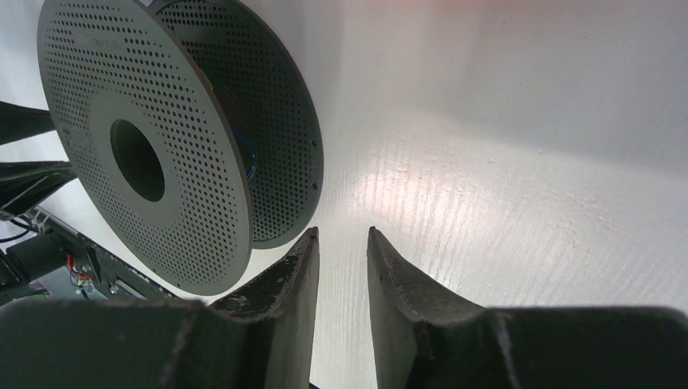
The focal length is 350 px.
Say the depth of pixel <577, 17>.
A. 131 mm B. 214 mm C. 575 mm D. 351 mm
A.
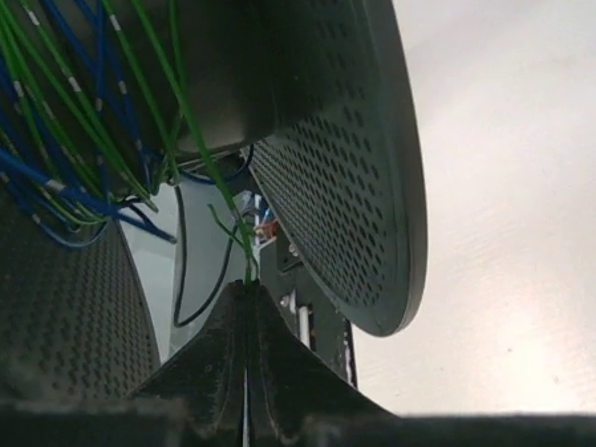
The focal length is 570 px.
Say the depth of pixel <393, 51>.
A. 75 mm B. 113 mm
A.
